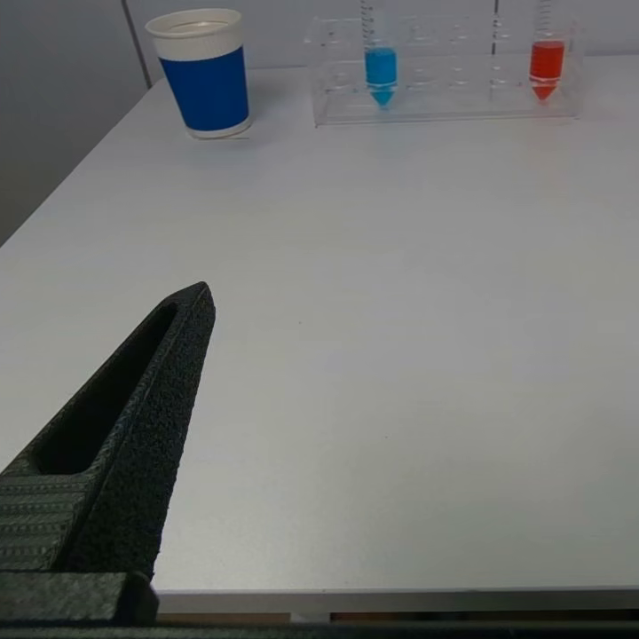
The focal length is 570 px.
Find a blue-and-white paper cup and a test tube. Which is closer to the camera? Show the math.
Blue-and-white paper cup: pixel (195, 34), depth ≈ 45.9 cm
Test tube: pixel (381, 60), depth ≈ 50.7 cm
Comparison: 45.9 < 50.7
Closer: blue-and-white paper cup
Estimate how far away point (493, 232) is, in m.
0.386
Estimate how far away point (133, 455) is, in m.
0.082
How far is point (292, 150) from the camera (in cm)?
49.8
